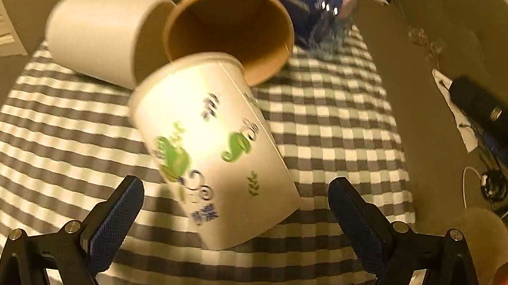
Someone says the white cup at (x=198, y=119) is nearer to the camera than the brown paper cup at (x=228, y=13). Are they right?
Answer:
yes
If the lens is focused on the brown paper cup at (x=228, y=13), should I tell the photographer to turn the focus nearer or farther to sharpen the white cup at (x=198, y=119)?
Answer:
nearer
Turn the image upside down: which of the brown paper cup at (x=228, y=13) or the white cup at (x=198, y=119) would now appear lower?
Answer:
the brown paper cup
